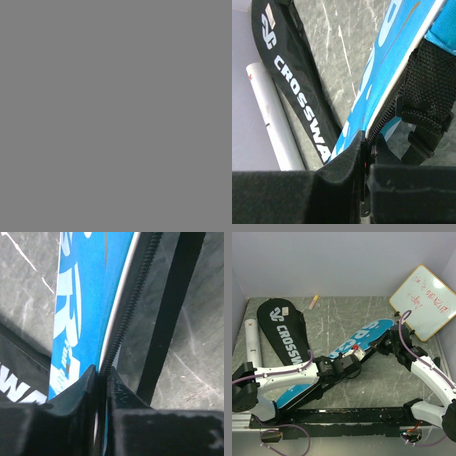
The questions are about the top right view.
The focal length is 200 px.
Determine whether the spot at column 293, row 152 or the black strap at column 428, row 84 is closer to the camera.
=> the black strap at column 428, row 84
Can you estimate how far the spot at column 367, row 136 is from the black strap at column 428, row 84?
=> 5.0 centimeters
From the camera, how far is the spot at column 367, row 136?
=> 12.7 centimeters
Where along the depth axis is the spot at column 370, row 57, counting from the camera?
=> 31.4 centimeters
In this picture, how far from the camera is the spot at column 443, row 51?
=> 9.1 centimeters
